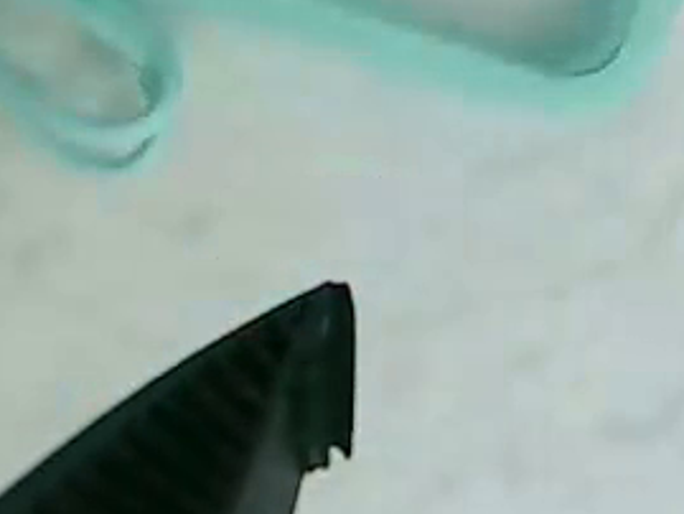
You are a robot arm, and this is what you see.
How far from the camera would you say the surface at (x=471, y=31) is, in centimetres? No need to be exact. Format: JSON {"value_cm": 25}
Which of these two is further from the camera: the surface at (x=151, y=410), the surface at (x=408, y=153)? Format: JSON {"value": "surface at (x=408, y=153)"}
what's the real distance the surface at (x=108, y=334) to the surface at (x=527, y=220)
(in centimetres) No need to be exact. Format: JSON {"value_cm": 10}
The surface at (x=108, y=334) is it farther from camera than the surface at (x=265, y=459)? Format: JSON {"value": true}
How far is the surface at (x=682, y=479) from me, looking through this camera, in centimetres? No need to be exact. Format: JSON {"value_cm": 29}
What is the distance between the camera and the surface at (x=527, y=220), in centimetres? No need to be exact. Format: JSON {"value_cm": 26}
